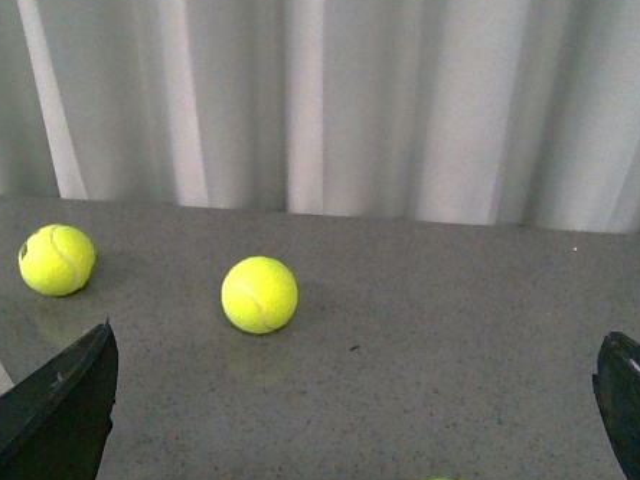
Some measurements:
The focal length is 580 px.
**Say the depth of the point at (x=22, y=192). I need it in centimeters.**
Roughly 76.8 cm.

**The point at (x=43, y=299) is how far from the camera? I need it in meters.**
0.563 m.

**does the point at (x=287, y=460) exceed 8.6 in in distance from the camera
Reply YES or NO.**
YES.

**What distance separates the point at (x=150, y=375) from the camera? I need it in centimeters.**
Depth: 48.1 cm.

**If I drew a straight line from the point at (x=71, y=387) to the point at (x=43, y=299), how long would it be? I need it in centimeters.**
Close to 53.8 cm.

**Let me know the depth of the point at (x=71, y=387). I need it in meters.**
It's 0.082 m away.

